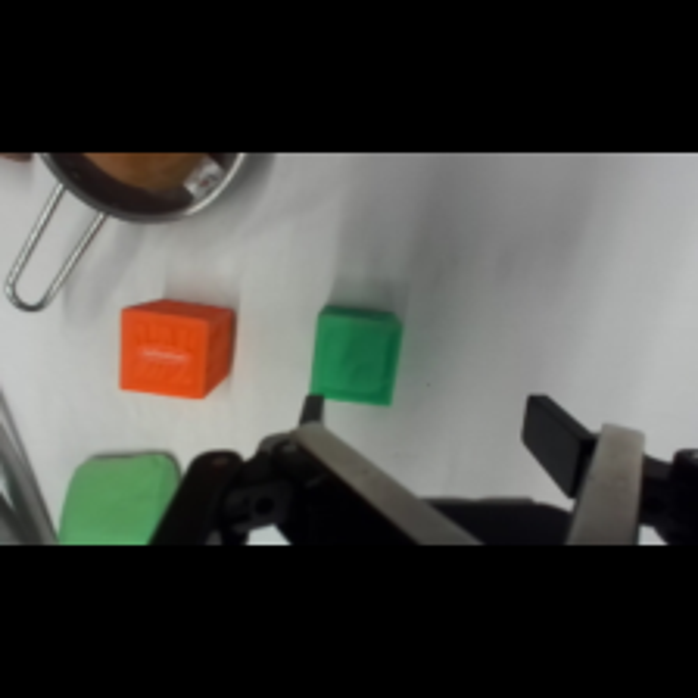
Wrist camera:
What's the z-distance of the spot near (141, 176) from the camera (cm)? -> 23.2 cm.
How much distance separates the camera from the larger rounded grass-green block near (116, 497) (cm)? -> Looks like 28.0 cm.
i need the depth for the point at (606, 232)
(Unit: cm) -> Estimated at 26.5 cm.
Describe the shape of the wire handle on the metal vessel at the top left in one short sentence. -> The handle is a long, narrow loop with a rounded end, like a U.
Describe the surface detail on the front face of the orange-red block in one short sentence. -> The front face has a raised, embossed design in the same orange-red colour.
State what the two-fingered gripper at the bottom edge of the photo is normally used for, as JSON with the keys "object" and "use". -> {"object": "two-fingered gripper", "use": "grasping and moving objects"}
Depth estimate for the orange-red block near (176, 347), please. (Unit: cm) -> It's about 23.2 cm away.
